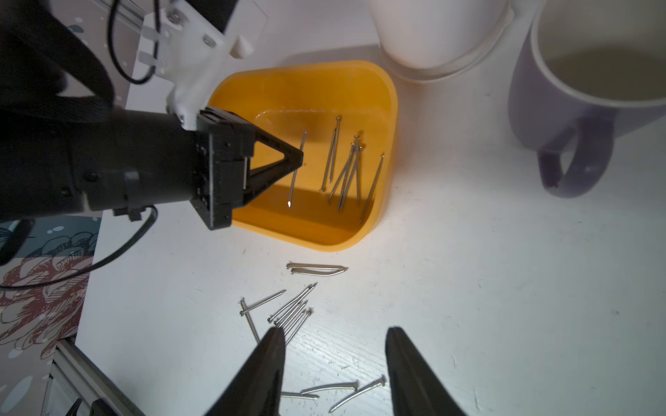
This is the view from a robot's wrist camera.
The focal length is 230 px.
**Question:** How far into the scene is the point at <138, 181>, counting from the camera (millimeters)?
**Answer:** It's roughly 129 millimeters from the lens.

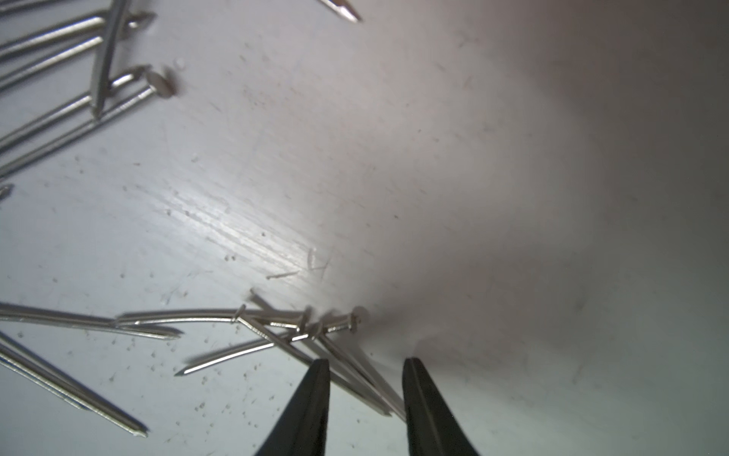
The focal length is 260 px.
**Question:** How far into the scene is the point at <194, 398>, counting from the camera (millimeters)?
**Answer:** It's roughly 108 millimeters from the lens.

